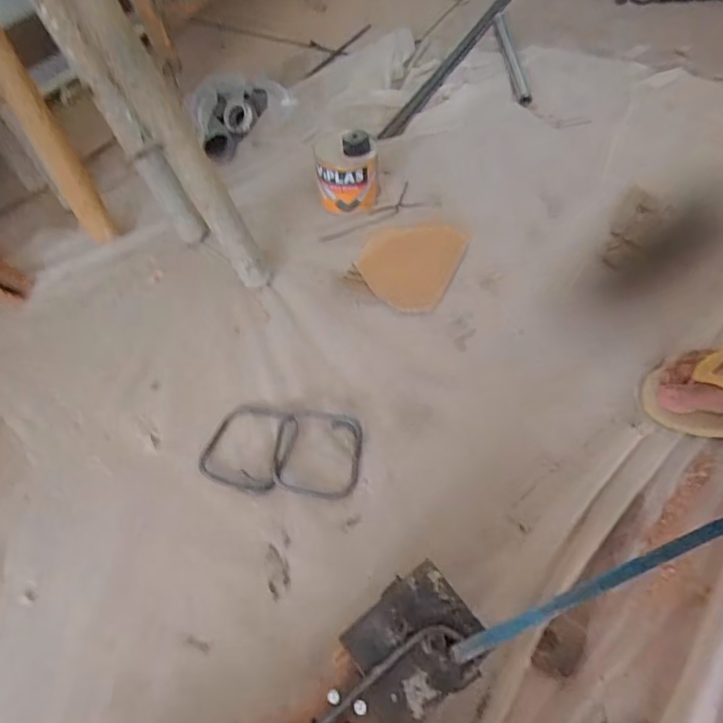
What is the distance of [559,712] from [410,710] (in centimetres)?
16.1

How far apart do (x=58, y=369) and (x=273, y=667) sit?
0.45 metres

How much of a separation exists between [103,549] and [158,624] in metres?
0.10

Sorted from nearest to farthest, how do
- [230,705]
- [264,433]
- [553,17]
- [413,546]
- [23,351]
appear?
[230,705]
[413,546]
[264,433]
[23,351]
[553,17]

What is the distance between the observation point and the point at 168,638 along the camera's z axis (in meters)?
0.51

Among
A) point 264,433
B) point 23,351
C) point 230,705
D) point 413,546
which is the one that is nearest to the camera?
point 230,705

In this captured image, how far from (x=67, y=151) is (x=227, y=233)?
24.8 centimetres

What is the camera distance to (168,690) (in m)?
0.48

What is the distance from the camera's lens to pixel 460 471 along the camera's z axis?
1.941 ft

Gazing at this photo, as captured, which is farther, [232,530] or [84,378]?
[84,378]

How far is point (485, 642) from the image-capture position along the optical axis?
375 mm

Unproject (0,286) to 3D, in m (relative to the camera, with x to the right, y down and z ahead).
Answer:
(-0.497, -0.104, 0.723)

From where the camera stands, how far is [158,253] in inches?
31.11

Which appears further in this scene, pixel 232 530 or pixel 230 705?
pixel 232 530

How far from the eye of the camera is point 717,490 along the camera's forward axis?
0.57 meters

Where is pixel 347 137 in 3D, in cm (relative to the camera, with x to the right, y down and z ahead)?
(-2.1, -33.3, 78.0)

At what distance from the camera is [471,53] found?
1080 mm

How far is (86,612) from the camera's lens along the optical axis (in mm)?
523

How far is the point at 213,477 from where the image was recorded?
58.7cm

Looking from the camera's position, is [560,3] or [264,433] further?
[560,3]

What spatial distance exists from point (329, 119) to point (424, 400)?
25.53 inches

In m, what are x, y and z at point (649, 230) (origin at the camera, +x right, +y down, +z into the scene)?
(0.431, -0.196, 0.791)

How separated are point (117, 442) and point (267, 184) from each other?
47.9cm
